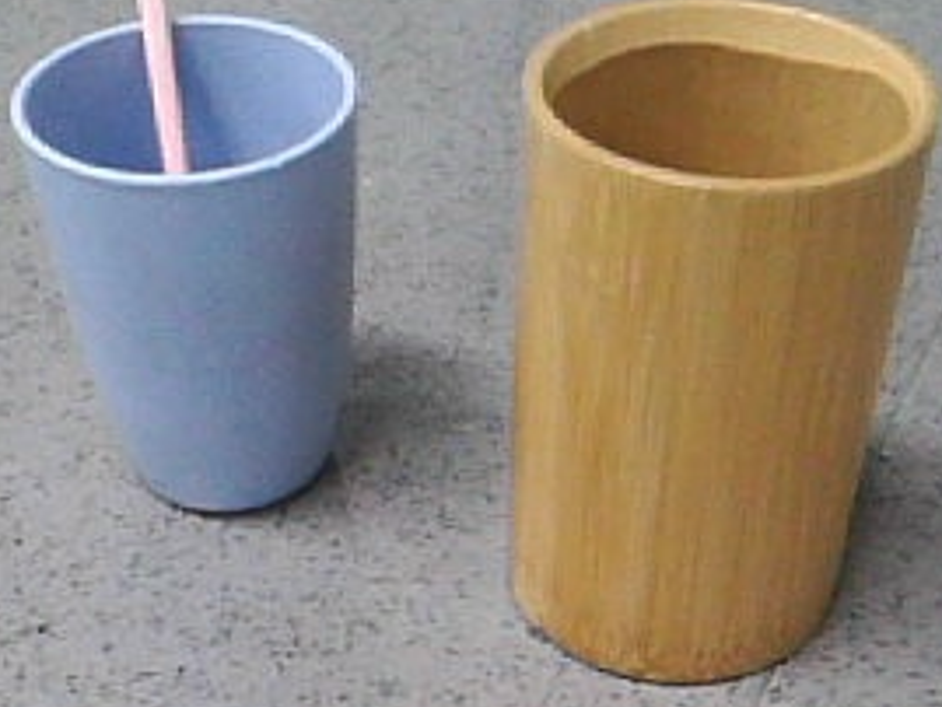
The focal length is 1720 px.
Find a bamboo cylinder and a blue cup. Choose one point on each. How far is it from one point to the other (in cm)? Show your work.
Bamboo cylinder: pixel (723, 148), depth ≈ 38.5 cm
Blue cup: pixel (208, 278), depth ≈ 38.3 cm
Difference in the image plane ≈ 11.8 cm
Depth difference = 38.5 - 38.3 = 0.2 cm
Straight-line distance = √(difference in the image plane² + depth difference²) = √(11.8² + 0.2²) = 11.8 cm
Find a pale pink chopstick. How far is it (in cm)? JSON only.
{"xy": [169, 96], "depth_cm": 41.7}
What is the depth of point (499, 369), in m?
0.496
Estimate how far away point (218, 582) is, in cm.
43.1
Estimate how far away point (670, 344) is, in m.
0.338
